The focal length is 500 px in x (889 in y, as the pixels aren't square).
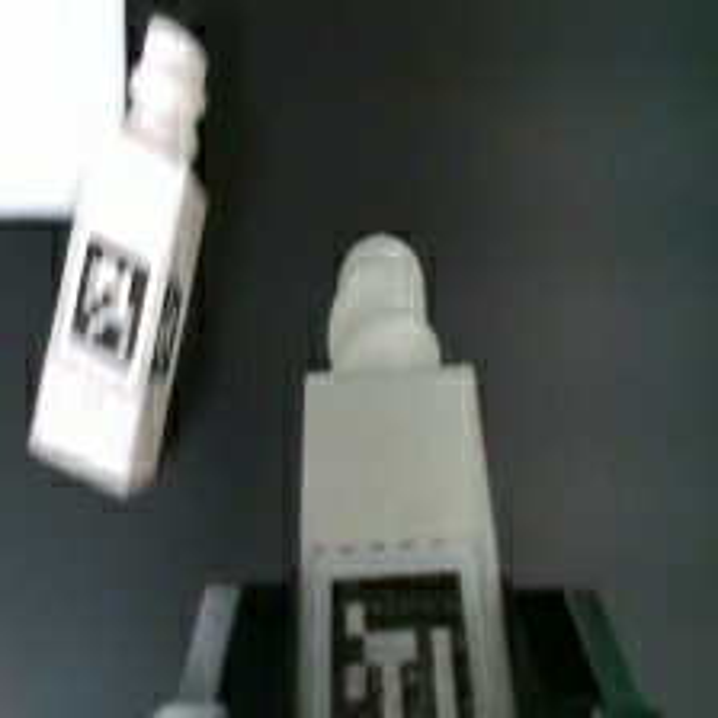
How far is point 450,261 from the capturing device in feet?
0.671

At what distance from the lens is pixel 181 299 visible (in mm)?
181

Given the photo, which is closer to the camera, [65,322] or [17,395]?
[65,322]

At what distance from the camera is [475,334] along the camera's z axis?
20.5cm

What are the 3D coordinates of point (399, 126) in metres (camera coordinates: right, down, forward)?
(0.014, -0.051, 0.203)

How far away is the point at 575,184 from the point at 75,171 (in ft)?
0.644

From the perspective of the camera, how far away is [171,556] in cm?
19.2

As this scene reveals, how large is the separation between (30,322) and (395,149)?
5.62 inches

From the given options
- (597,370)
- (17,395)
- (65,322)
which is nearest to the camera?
(65,322)

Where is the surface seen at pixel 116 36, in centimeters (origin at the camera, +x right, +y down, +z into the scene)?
(-9.4, -6.7, 19.2)

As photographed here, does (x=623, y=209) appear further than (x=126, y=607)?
Yes

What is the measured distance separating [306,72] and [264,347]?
0.063m

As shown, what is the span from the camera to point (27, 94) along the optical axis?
18.9 centimetres

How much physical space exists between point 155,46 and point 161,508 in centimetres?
9.4

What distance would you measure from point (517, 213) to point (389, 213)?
5.3 centimetres

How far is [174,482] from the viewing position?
0.193 meters

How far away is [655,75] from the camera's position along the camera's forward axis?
215 mm

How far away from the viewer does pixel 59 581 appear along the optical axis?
0.618 feet

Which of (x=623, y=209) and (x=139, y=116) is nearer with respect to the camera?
(x=139, y=116)

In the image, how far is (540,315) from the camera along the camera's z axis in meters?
0.208

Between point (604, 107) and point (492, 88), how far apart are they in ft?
0.158

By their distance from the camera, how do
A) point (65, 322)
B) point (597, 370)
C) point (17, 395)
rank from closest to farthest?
point (65, 322)
point (17, 395)
point (597, 370)

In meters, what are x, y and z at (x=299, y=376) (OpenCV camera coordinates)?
(-0.025, 0.005, 0.198)
